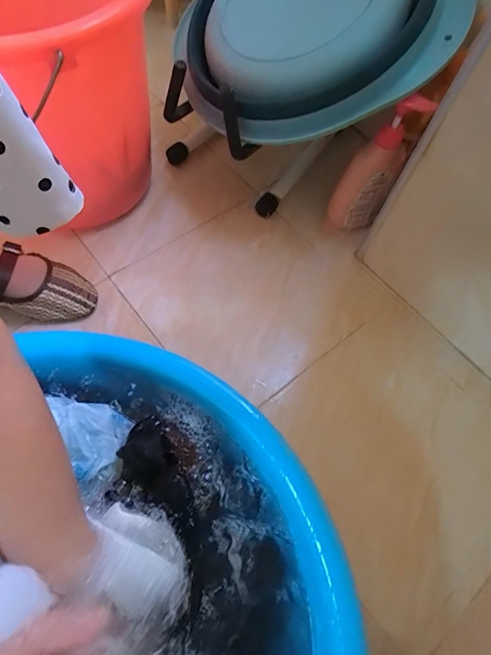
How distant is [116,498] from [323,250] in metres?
0.480

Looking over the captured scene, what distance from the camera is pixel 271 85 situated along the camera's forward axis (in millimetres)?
1035

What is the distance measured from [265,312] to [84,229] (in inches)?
12.60

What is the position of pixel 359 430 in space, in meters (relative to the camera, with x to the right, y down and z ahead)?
(0.155, 0.140, 0.537)

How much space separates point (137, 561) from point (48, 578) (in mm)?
64

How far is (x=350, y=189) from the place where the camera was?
2.053ft

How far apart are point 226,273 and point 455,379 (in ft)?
1.225

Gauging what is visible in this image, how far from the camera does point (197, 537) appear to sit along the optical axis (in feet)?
1.067

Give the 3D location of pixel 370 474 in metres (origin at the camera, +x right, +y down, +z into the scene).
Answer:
(0.164, 0.192, 0.516)

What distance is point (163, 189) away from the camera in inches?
27.43

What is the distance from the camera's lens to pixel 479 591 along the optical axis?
455 millimetres

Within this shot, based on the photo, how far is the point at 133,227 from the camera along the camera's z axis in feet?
2.169

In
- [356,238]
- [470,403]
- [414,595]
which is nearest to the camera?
[414,595]

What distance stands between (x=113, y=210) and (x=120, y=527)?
0.453 meters

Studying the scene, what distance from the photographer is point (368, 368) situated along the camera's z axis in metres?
0.564

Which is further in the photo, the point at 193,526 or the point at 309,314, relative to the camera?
the point at 309,314

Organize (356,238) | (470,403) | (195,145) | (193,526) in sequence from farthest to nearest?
1. (195,145)
2. (356,238)
3. (470,403)
4. (193,526)

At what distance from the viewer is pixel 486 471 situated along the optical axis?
0.513 metres

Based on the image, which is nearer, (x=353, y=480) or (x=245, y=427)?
(x=245, y=427)

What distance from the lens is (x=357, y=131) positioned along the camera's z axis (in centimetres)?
78.9

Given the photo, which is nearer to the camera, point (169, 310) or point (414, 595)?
point (414, 595)

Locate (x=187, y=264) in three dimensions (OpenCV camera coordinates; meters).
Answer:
(-0.094, -0.103, 0.634)

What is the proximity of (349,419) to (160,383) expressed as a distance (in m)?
0.289
